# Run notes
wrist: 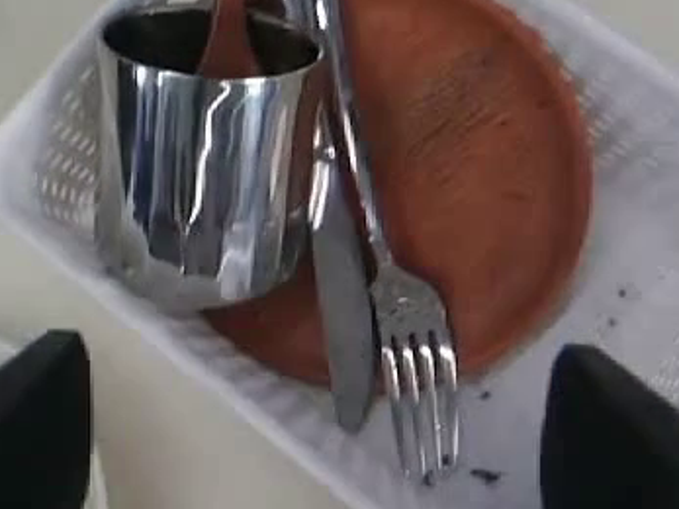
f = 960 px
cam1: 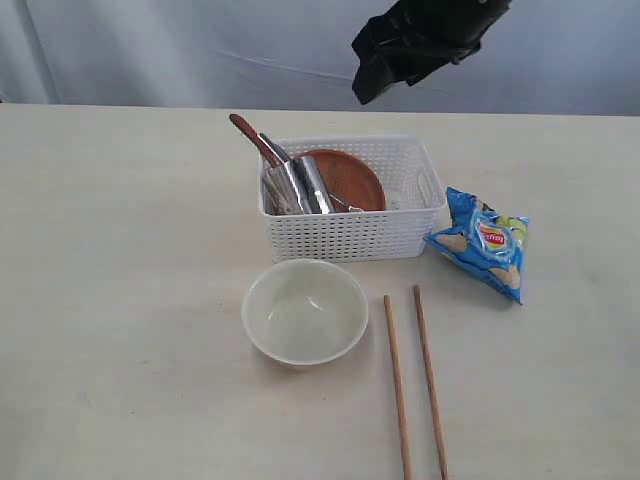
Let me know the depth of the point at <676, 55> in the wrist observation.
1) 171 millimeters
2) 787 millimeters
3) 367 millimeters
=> 3)
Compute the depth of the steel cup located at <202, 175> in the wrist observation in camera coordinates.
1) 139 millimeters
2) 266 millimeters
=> 2)
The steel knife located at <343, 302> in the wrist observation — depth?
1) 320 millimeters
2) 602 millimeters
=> 1)
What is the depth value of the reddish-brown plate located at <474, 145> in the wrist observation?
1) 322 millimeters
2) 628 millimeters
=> 1)
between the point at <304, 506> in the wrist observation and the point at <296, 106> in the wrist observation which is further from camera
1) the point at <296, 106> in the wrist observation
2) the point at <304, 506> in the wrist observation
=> 2)
